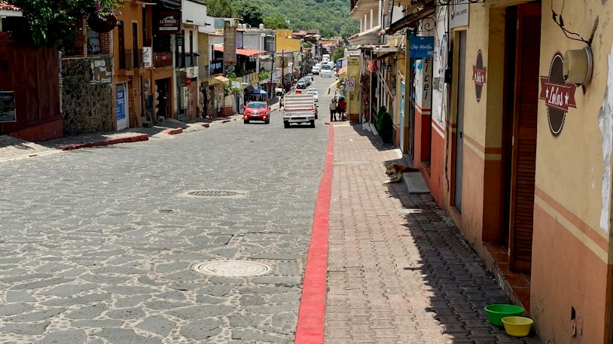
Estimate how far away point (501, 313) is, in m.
6.105
